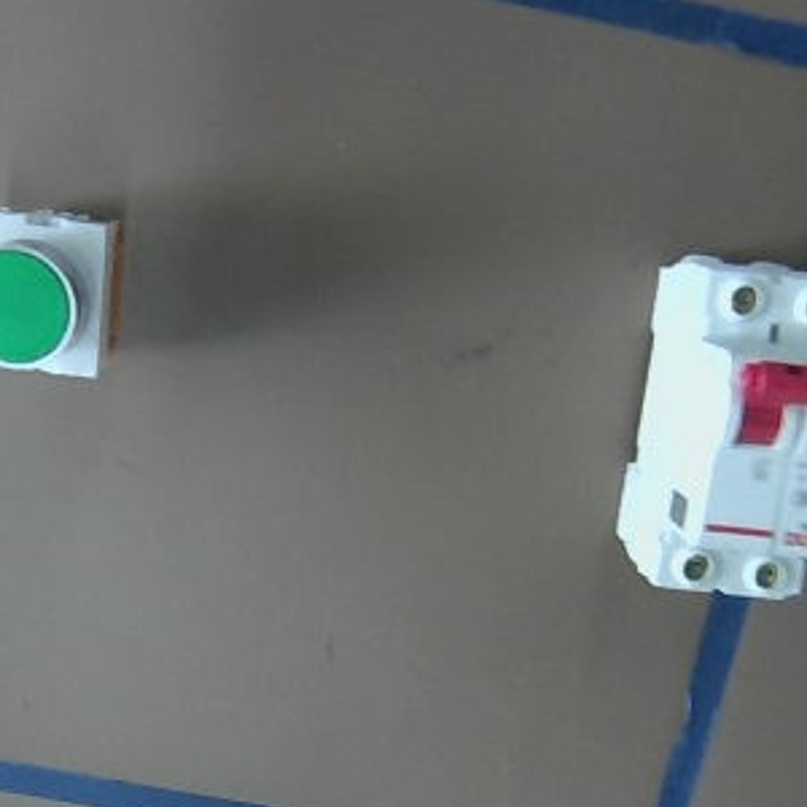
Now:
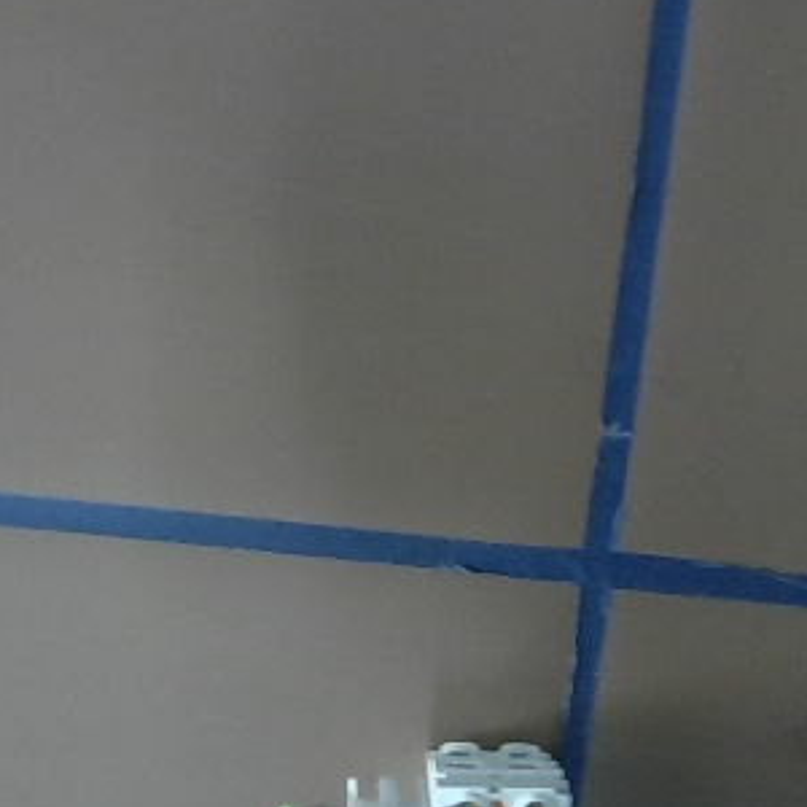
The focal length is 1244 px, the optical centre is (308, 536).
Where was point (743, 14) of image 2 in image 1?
out of view
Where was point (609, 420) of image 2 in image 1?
out of view
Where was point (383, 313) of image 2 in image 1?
out of view
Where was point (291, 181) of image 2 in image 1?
out of view
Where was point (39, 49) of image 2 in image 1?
out of view
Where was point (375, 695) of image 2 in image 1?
[607, 193]
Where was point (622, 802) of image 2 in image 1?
out of view
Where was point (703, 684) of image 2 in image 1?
out of view
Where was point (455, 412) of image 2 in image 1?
out of view
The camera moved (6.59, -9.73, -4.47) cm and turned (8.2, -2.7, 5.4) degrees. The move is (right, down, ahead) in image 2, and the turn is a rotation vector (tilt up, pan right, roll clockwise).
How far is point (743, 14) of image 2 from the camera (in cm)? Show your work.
Match in image 1: out of view, so can't triangulate
Depth ≈ 34.5 cm
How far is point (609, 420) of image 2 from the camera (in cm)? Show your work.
Match in image 1: out of view, so can't triangulate
Depth ≈ 36.0 cm
